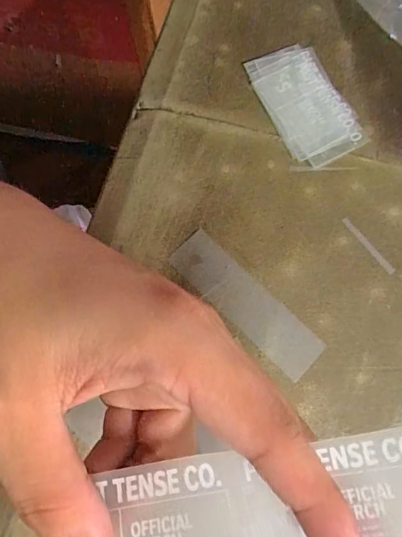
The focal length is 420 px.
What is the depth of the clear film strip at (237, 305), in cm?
21.5
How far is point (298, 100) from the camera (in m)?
0.24
